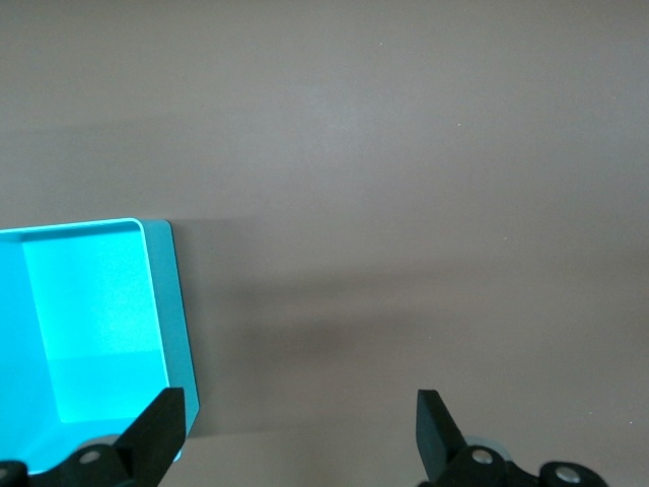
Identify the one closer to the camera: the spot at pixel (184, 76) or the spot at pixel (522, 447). spot at pixel (184, 76)
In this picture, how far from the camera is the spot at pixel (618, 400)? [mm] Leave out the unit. 603
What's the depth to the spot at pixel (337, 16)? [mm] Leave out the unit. 518
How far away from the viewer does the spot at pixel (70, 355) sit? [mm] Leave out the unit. 602
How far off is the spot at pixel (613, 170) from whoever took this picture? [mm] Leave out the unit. 547
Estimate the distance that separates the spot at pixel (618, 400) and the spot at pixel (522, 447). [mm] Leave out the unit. 163
